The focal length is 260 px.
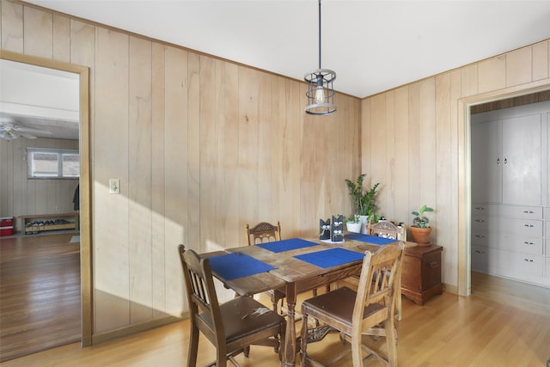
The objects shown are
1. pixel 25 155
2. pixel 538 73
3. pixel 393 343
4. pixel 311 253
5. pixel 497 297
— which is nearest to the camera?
pixel 393 343

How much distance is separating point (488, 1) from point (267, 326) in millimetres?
2719

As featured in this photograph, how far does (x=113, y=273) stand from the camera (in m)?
2.17

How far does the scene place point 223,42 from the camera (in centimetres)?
240

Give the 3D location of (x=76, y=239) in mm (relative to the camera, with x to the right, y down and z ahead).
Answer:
(-4595, 1290, 5980)

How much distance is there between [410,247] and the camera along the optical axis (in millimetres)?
2867

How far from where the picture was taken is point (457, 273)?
302 centimetres

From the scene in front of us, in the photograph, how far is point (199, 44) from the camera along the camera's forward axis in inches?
95.7

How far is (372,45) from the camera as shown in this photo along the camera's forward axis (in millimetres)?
2479

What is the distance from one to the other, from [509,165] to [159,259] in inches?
176

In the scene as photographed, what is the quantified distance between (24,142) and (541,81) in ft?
32.4

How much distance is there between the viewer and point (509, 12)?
202cm

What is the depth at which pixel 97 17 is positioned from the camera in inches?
80.4

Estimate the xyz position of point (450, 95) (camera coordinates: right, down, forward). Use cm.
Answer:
(207, -103, 305)

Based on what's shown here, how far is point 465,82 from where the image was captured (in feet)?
9.64

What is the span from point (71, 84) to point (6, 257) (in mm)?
3363

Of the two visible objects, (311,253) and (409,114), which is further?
(409,114)

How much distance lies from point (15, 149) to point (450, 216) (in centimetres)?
937

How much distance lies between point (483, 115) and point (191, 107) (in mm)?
3973

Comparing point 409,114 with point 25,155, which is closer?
point 409,114

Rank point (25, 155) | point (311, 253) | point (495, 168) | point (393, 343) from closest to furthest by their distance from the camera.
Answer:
point (393, 343)
point (311, 253)
point (495, 168)
point (25, 155)

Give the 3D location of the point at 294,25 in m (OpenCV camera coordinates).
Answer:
(0.16, -1.32, 2.16)

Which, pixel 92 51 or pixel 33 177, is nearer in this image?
pixel 92 51
